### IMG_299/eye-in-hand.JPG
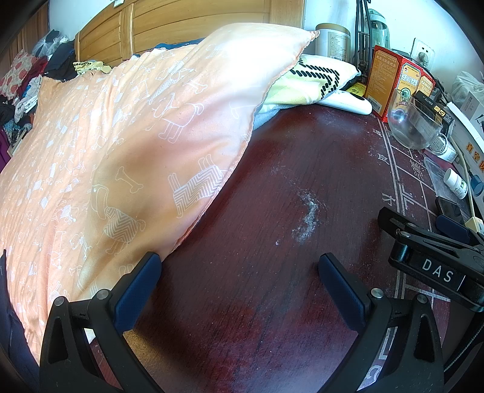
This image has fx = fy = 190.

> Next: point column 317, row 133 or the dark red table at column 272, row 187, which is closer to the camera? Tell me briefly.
The dark red table at column 272, row 187, it seems.
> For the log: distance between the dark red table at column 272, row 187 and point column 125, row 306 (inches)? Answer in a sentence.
The distance is about 5.4 in.
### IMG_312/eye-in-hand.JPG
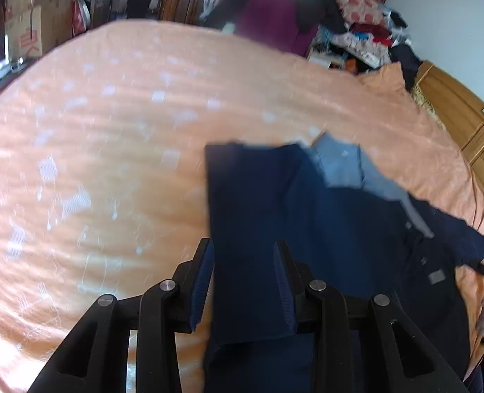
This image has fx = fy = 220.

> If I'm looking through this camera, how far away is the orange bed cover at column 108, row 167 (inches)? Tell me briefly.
7.6 in from the camera.
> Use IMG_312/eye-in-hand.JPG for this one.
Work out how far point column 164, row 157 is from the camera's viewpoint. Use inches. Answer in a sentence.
It's 9.0 in away.
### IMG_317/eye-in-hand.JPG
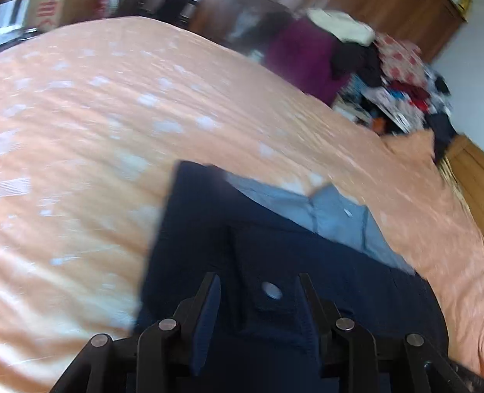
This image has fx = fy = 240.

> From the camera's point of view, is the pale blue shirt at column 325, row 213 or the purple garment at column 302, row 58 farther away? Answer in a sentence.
The purple garment is further away.
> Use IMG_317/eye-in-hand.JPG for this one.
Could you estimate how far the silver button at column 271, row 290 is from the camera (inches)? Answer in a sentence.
It's 6.9 in away.
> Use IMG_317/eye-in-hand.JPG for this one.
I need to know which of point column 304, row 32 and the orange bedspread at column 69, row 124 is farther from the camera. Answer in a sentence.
That's point column 304, row 32.
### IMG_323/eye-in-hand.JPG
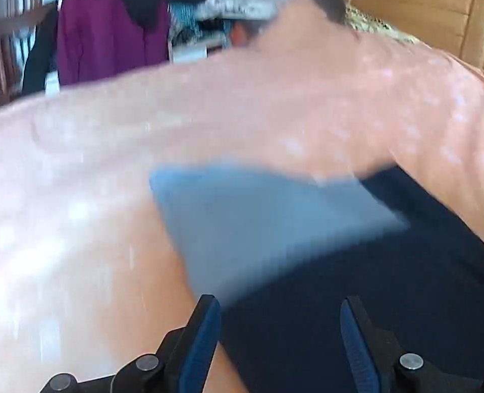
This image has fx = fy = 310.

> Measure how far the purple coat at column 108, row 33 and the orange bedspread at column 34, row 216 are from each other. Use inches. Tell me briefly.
Somewhere around 42.3 in.
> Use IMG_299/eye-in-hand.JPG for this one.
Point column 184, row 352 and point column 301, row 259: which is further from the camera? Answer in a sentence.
Point column 301, row 259 is the farther one.
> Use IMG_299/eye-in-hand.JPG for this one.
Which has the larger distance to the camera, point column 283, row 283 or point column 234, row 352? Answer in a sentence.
I think point column 283, row 283.
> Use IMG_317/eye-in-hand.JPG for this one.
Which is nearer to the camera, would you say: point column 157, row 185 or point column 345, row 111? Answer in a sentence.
Point column 157, row 185 is closer.
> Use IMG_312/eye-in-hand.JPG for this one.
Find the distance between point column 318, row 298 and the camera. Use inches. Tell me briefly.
Approximately 2.6 in.
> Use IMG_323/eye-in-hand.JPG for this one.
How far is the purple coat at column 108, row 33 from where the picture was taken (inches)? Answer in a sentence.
I'd say 42.0 in.
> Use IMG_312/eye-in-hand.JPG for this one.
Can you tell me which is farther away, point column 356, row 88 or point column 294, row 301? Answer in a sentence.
My answer is point column 356, row 88.
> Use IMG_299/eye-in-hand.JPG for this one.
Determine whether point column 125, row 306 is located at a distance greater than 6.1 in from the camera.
No.
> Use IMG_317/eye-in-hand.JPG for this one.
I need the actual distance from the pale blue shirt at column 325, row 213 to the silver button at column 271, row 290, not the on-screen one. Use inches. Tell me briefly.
~6.6 in
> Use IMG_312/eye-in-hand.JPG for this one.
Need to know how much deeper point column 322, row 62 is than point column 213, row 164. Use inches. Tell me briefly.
Around 37.7 in deeper.
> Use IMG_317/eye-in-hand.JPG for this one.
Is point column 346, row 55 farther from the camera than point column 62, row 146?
Yes.
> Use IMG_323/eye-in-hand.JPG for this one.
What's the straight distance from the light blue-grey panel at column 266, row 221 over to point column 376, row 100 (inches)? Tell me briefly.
About 19.7 in, straight-line.
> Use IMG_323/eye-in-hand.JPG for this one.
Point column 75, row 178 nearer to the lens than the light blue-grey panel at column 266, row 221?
No.
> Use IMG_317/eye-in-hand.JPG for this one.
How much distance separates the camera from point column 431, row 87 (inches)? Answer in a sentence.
It's roughly 48.6 in from the lens.
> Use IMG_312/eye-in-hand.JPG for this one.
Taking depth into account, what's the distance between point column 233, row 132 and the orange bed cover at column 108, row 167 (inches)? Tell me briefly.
Looks like 7.0 in.
